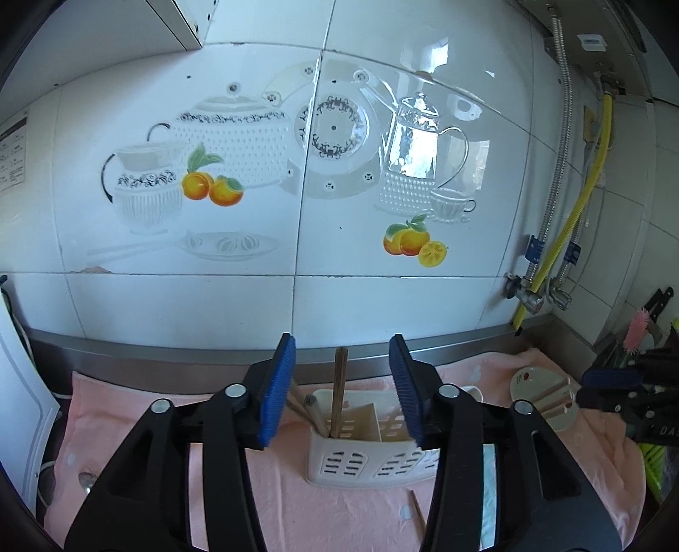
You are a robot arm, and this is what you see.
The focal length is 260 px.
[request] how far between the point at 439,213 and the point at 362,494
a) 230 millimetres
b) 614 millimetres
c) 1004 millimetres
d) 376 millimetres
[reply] d
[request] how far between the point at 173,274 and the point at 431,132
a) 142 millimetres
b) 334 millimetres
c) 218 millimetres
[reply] b
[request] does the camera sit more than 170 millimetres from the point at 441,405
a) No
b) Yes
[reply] a
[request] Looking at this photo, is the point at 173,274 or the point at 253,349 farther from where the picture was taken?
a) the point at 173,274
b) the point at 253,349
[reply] b
